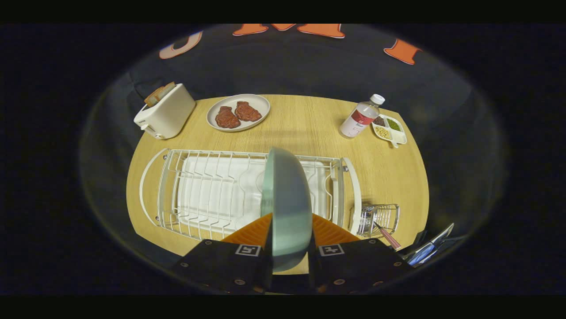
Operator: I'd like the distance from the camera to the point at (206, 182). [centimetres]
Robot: 32
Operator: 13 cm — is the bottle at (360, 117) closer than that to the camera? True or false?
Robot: False.
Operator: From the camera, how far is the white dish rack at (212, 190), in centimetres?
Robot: 31
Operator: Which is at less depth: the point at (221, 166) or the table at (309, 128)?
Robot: point at (221, 166)
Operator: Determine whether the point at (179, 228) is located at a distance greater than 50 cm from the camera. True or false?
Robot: False.
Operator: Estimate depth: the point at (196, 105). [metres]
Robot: 0.42
